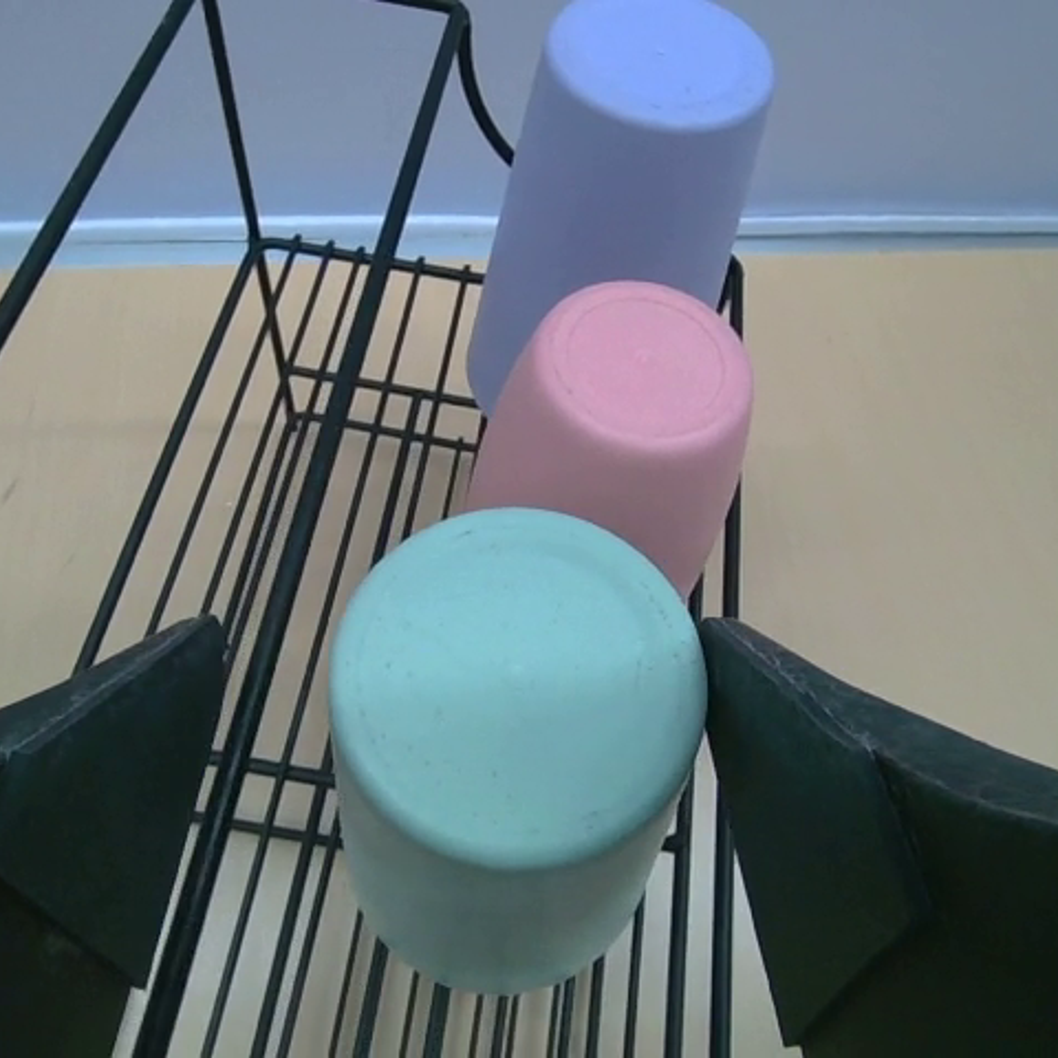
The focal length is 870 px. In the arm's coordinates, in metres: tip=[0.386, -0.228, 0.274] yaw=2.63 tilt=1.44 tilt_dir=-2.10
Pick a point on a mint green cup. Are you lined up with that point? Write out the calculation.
Mint green cup: at (516, 750)
Where the gripper would land if lowered vertically: (459, 635)
Gap right in the image ~ 0.008 m
Gap up in the image ~ -0.025 m
Image right, in the arm's axes = (cos(yaw), sin(yaw)) = (cos(2.63), sin(2.63)) = (-0.872, 0.490)
Image up, in the arm's axes = (-sin(yaw), cos(yaw)) = (-0.490, -0.872)
Move = gap right * image right + gap up * image up = 0.008 * (-0.872, 0.490) + (-0.025) * (-0.490, -0.872) = (0.005, 0.026) m
Target = tip + move = (0.386, -0.228) + (0.005, 0.026) = (0.391, -0.202) m
Length of the move = sqrt(0.005**2 + 0.026**2) = 0.026 m
Lined up (within 0.02 m)? 0.026 >= 0.02, so no
